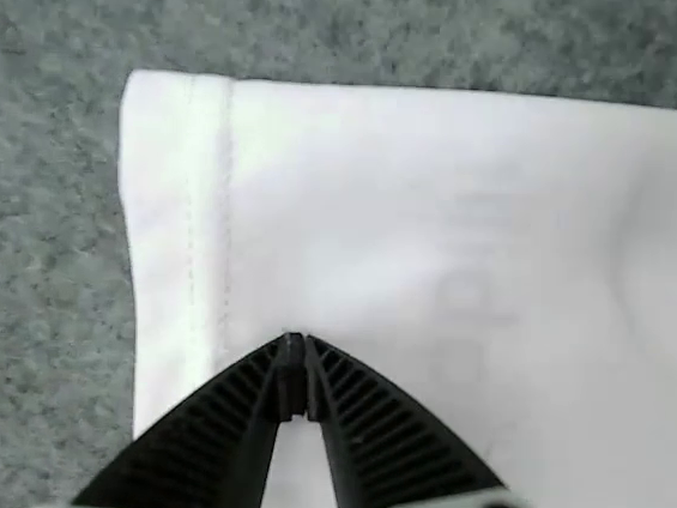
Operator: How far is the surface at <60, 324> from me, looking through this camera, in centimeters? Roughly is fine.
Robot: 13 cm.
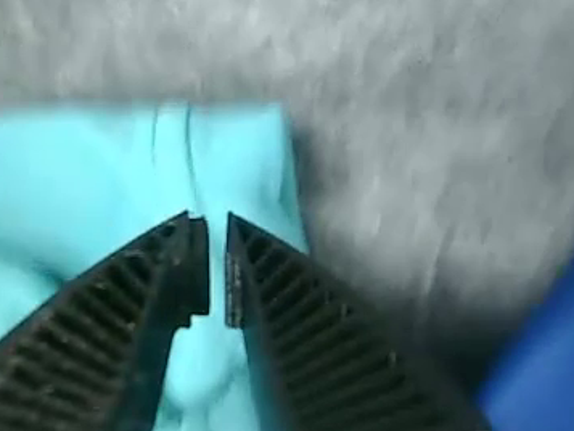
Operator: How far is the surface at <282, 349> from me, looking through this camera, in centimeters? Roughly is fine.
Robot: 10 cm.
